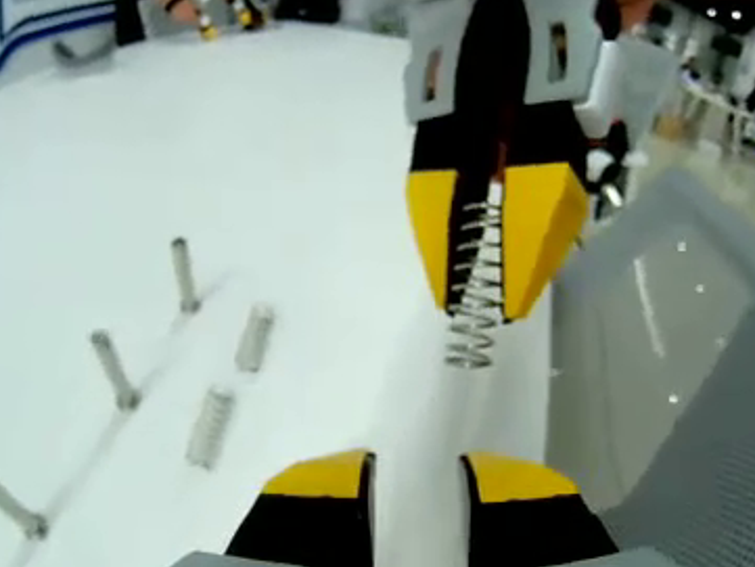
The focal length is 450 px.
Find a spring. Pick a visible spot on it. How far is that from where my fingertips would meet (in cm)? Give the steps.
Where the fingertips would meet: pixel (421, 453), depth ≈ 11.6 cm
Spring: pixel (477, 275), depth ≈ 14.8 cm
Ahead = object depth - fingertip depth = 14.8 - 11.6 = 3.2 cm
Right of the fingertips ≈ 1.9 cm
Down from the fingertips ≈ -4.9 cm
Distance = √(ahead² + right² + down²) = √(3.2² + 1.9² + (-4.9)²) = 6.2 cm
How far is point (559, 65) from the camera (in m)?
0.14
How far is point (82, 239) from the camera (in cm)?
32.6
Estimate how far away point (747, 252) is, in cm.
23.5
